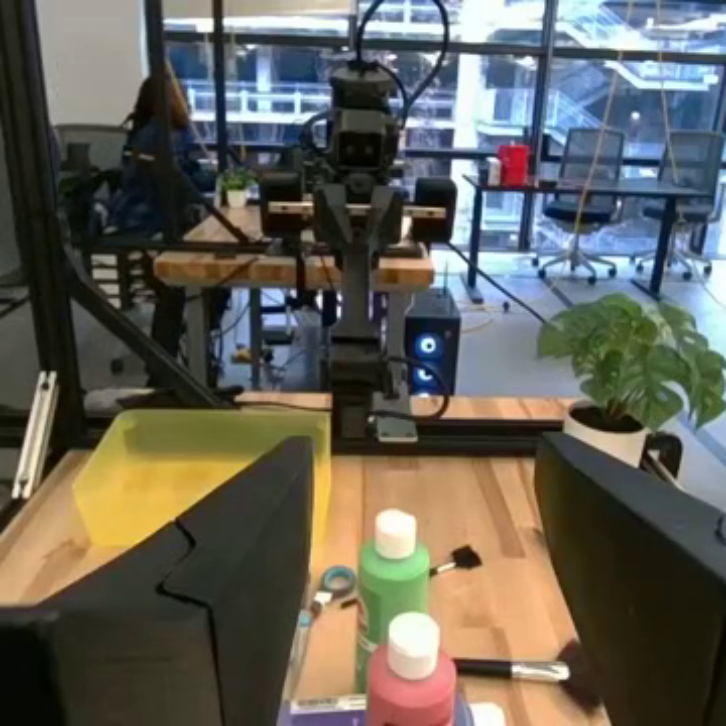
[request] Is the pink bottle less than 39 centimeters from the gripper's fingertips? Write 1 for yes and 0 for no.
[reply] 1
